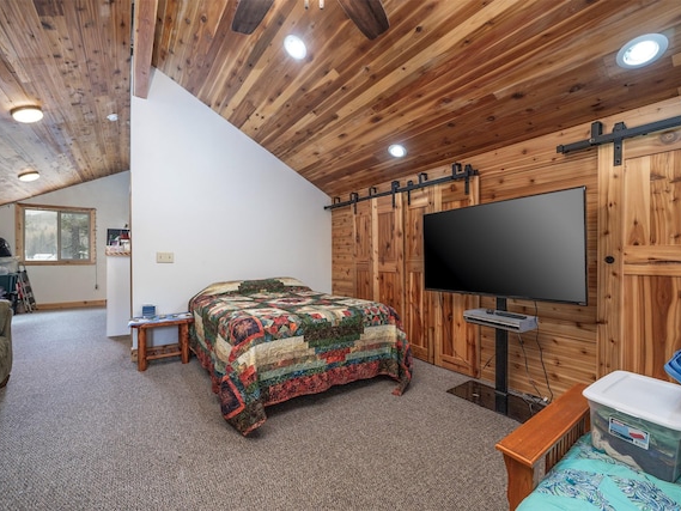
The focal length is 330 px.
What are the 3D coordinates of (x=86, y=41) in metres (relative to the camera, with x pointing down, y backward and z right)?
(-1.70, -2.55, -2.01)

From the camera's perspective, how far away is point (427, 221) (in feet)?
9.56

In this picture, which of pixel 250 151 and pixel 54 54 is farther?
pixel 250 151

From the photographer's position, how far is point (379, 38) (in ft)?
7.49

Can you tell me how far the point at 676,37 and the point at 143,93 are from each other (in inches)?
166

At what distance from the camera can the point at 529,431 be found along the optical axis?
1.10 meters

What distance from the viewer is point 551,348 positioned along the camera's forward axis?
2505mm

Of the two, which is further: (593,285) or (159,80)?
(159,80)

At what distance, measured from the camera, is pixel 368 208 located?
164 inches

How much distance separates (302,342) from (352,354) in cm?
48

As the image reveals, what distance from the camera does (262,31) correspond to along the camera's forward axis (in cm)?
261

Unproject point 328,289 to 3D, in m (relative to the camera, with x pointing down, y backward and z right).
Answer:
(0.50, -4.88, -0.18)

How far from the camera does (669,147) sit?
1.94 m

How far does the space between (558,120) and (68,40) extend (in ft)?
12.0

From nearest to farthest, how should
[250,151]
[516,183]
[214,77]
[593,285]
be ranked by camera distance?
[593,285]
[516,183]
[214,77]
[250,151]

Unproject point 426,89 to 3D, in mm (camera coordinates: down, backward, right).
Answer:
(-1249, -2492, 643)

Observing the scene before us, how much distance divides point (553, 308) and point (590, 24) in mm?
1772

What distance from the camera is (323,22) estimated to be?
2333mm

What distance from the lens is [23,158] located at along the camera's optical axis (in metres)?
4.10

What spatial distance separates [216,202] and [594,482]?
4002 millimetres

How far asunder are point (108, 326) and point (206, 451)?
3.55 metres

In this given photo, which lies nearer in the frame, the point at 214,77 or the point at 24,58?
the point at 24,58

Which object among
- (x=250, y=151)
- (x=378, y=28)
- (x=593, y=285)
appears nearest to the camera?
(x=378, y=28)
